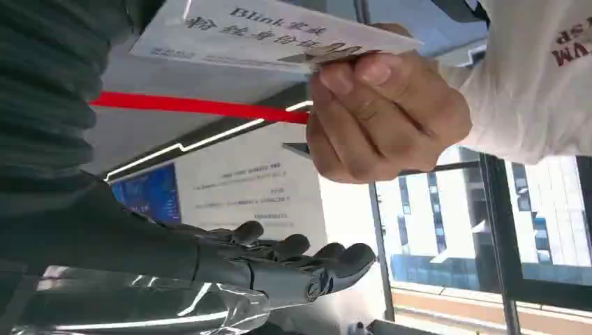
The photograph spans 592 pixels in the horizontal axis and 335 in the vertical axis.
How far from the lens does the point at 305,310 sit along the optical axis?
2.93m

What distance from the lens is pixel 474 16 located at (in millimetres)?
738
